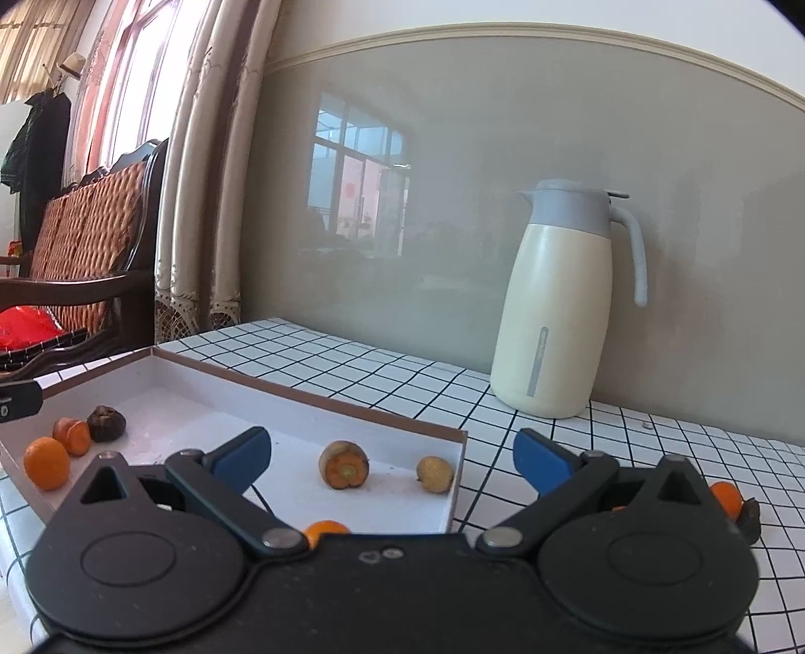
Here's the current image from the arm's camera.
Question: Suppose the image is cut down the middle and the two halves trade places. Would the cream jug then sit in the right-hand half?
Answer: no

Question: Using pixel coordinates with the origin at the top-left corner, does the yellowish fruit at (434,474) have a smaller x value than the cream jug?
Answer: yes

Question: If someone denied that the cream jug is farther from the camera than the yellowish fruit at (434,474), would they be wrong or right?
Answer: wrong

Question: To crop the yellowish fruit at (434,474) out of the photo while keeping the cream jug, which edge should you trim from: top or bottom?
Answer: bottom

Question: Moving at the same steady speed straight from the camera, which could the gripper reach last, the yellowish fruit at (434,474) or the cream jug?
Answer: the cream jug

